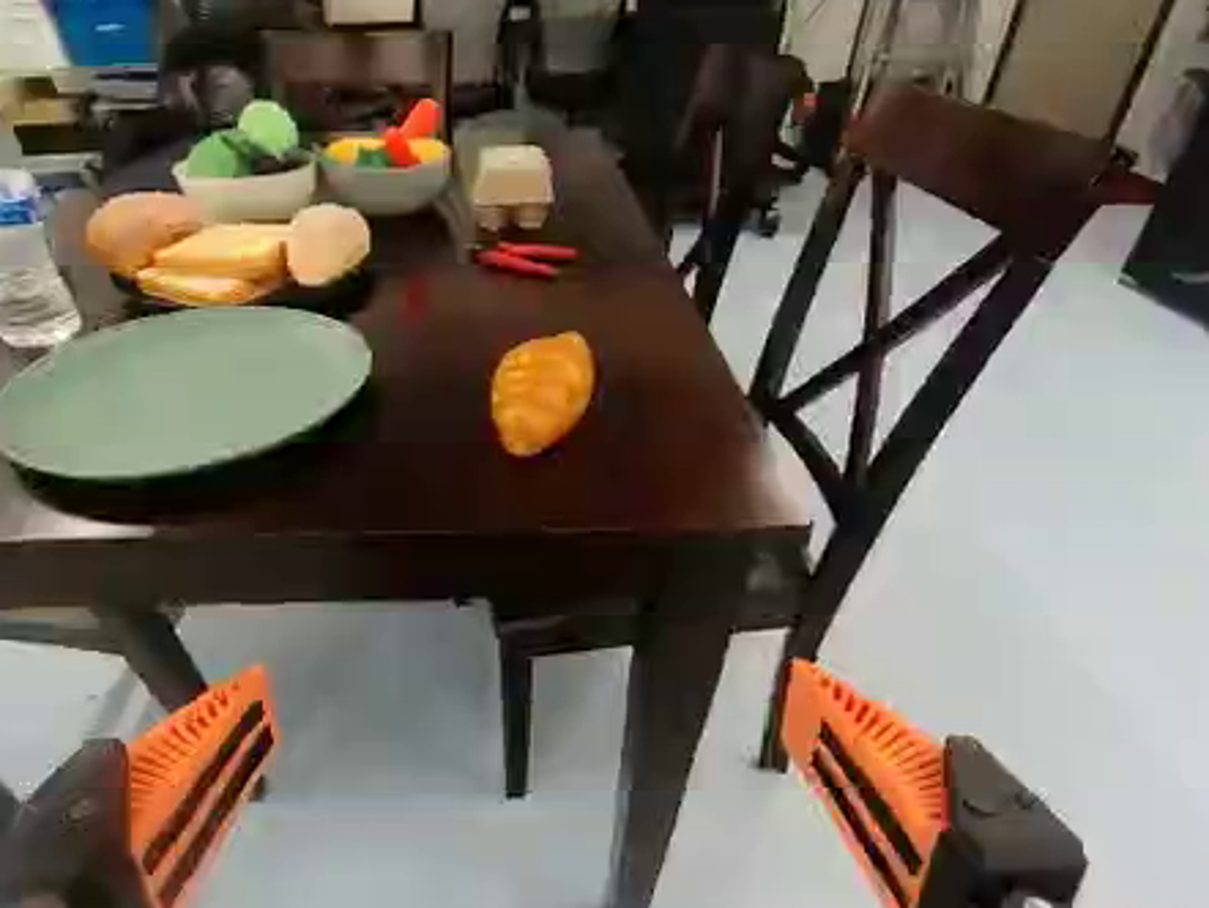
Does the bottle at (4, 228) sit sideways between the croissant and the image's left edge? yes
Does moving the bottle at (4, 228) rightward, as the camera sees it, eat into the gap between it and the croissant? yes
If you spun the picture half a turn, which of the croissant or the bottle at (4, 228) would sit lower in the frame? the bottle
